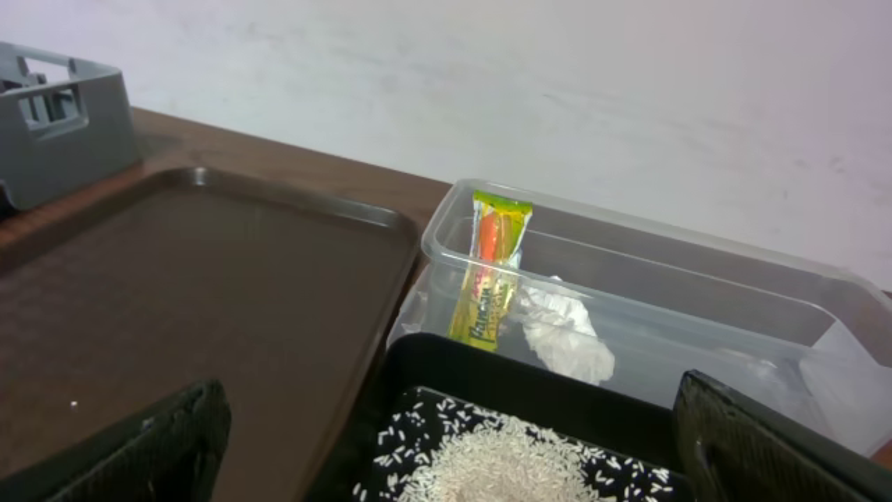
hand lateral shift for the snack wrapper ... right: 46 millimeters
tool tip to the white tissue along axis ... 197 millimeters
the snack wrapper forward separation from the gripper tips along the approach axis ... 257 millimeters
